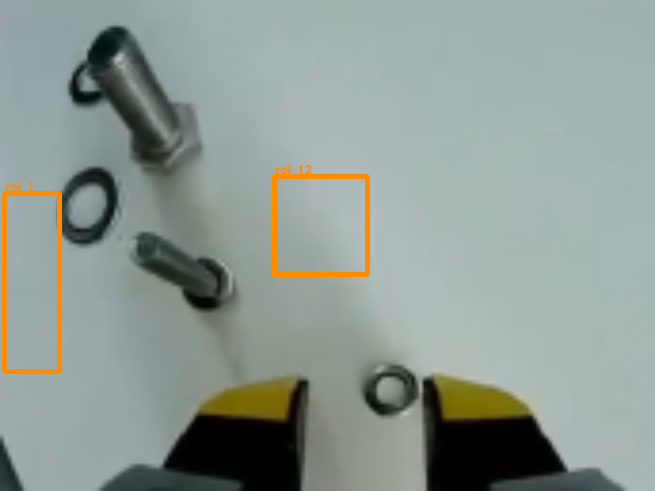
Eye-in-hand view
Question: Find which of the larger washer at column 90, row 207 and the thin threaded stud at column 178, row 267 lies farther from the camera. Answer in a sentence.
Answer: The larger washer lies farther out.

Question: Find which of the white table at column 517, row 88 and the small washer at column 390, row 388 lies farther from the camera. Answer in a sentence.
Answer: The white table is further away.

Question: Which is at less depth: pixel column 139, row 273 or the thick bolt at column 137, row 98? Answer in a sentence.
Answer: That would be the thick bolt at column 137, row 98.

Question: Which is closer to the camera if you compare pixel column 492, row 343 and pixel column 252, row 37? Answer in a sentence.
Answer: Pixel column 492, row 343 is nearer the lens.

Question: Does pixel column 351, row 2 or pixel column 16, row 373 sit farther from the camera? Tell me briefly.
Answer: pixel column 351, row 2

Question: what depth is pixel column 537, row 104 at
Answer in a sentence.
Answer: I'd estimate 17 centimetres.

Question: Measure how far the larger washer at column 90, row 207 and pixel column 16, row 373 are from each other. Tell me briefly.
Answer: Somewhere around 9 centimetres.

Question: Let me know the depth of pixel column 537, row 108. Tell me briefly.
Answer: About 17 centimetres.

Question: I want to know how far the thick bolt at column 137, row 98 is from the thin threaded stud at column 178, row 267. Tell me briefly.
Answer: Just about 6 centimetres.

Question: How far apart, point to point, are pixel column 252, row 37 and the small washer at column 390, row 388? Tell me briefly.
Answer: Straight line: 17 centimetres.

